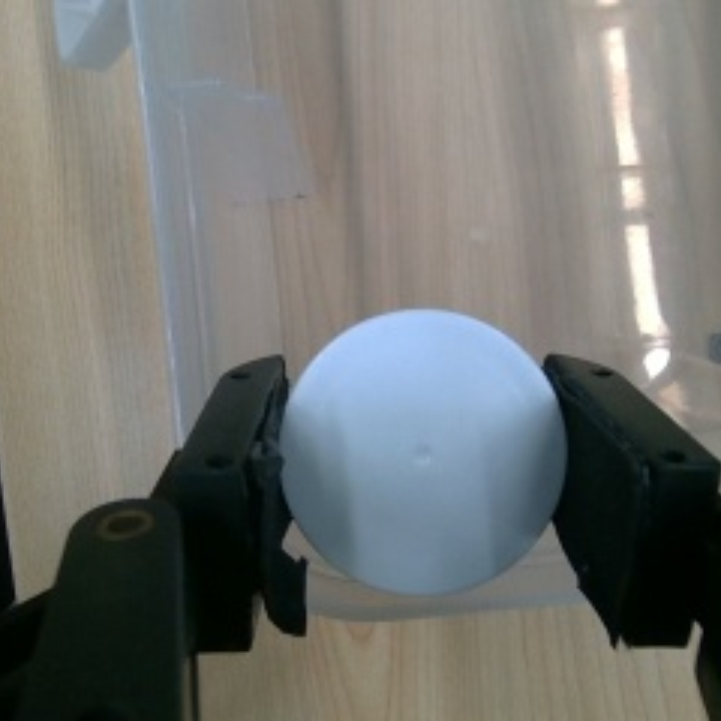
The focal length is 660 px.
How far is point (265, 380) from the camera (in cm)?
9.7
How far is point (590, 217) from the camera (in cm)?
21.4
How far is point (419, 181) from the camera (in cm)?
21.3
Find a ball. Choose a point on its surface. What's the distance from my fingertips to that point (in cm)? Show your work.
Where the fingertips would meet: pixel (411, 399), depth ~ 11.2 cm
Ball: pixel (422, 449), depth ~ 8.9 cm
Forward = object depth - fingertip depth = 8.9 - 11.2 = -2.3 cm
Right of the fingertips ~ 0.0 cm
Down from the fingertips ~ 0.6 cm
Straight-line distance = sqrt(forward**2 + right**2 + down**2) = sqrt((-2.3)**2 + 0.0**2 + 0.6**2) = 2.4 cm
